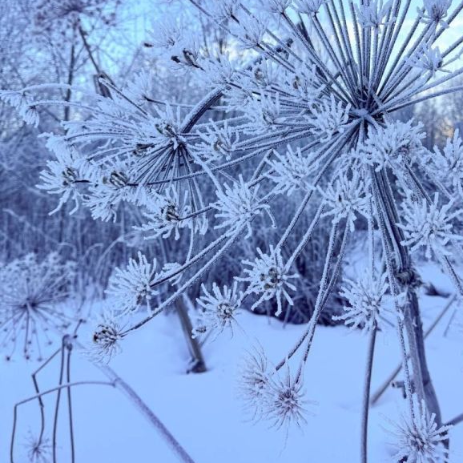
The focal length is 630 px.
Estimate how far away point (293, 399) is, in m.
0.418
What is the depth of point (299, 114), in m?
0.462
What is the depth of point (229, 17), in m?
0.490
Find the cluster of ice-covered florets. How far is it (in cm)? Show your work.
Location: (272, 392)
Endpoints: (245, 359), (299, 424)
Size in the image = sqrt((299 - 245)^2 + (424 - 359)^2) = 85 px
True size: about 5.7 cm
Distance from the camera = focal length * true size / size in the image = 630 * 5.7 / 85 = 42.2 cm
